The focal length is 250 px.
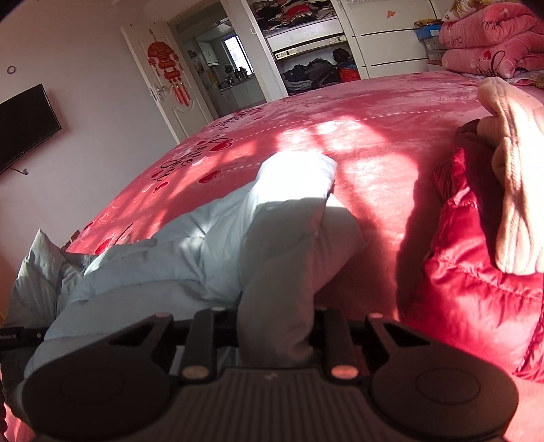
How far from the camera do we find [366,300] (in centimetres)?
16.7

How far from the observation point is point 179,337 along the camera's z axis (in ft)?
0.271

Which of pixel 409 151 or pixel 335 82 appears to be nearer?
pixel 409 151

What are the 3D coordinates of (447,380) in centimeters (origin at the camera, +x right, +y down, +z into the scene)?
(4.4, 3.6, 4.5)

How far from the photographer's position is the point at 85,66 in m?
1.215

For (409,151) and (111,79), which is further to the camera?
(111,79)

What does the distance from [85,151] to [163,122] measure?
0.927m

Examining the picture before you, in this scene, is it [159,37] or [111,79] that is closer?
[111,79]

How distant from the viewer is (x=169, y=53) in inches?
78.27

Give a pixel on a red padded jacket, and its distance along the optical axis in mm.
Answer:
[469,289], 103 mm

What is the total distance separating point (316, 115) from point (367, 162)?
36.1cm

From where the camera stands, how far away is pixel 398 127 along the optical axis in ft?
1.215

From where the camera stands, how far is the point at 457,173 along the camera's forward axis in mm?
139

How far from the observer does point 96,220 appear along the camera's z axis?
0.639 meters

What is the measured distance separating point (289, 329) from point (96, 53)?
243.4 cm

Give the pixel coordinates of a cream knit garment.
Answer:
[517,170]

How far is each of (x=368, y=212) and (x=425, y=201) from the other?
0.204ft

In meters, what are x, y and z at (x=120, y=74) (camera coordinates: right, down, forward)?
(-1.296, -1.404, 1.557)

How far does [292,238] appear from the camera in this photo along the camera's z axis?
117 mm
